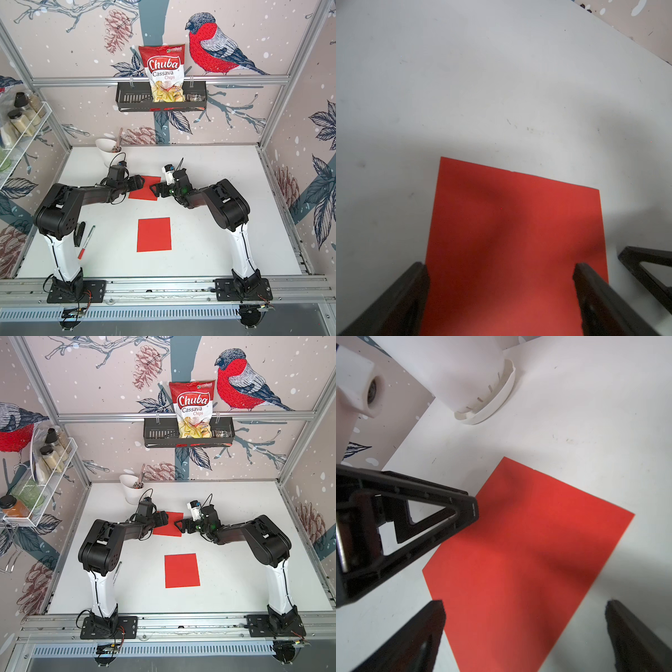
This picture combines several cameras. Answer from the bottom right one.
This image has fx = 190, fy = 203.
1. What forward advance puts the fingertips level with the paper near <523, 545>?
6 centimetres.
